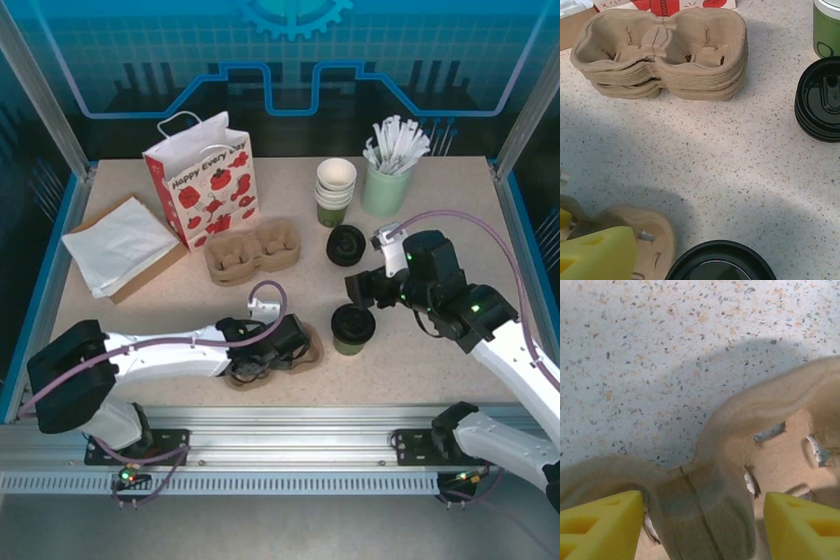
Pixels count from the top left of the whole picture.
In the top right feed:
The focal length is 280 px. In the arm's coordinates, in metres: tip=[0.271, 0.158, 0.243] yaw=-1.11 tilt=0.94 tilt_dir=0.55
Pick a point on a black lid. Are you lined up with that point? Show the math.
Black lid: at (719, 276)
Spot straight below the gripper: (762, 260)
Gap right in the image ≈ -0.030 m
Gap up in the image ≈ -0.011 m
Image right, in the arm's axes = (cos(yaw), sin(yaw)) = (cos(-1.11), sin(-1.11)) = (0.445, -0.896)
Image up, in the arm's axes = (-sin(yaw), cos(yaw)) = (0.896, 0.445)
Move = gap right · image right + gap up · image up = -0.030 · (0.445, -0.896) + (-0.011) · (0.896, 0.445) = (-0.023, 0.022) m
New position = tip + move = (0.271, 0.158) + (-0.023, 0.022) = (0.248, 0.180) m
Distance to move = √((-0.023)² + 0.022²) = 0.032 m
Lined up (within 0.02 m)? 0.032 ≥ 0.02, so no
